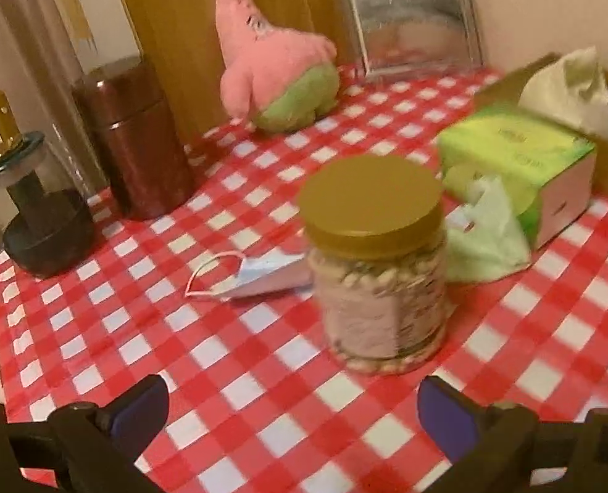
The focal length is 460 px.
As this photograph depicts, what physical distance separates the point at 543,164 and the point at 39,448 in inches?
15.74

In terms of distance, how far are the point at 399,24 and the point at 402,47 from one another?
40mm

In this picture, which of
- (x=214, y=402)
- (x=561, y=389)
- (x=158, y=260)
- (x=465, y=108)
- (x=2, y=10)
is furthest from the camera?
(x=2, y=10)

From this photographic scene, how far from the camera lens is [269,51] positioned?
602 mm

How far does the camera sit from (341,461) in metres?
0.293

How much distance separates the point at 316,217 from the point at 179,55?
501 mm

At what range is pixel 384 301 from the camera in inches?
11.44

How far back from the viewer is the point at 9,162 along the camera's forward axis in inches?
17.36

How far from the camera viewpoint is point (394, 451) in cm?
29.1

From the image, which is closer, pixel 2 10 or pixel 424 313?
pixel 424 313

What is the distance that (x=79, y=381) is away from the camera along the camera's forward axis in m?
0.388

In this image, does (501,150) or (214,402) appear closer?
(214,402)

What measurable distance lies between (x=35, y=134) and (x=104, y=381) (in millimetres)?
318

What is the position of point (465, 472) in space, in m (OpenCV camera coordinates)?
(0.026, 0.036, 0.065)

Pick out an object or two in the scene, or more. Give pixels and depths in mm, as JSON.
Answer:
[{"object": "pink plush", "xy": [272, 60], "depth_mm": 599}, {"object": "face mask", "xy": [254, 275], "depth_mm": 457}]

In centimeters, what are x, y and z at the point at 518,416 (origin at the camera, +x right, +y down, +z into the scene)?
(4.5, 3.5, 8.4)

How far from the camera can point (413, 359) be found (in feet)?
1.089

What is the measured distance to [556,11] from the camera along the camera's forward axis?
0.571 meters
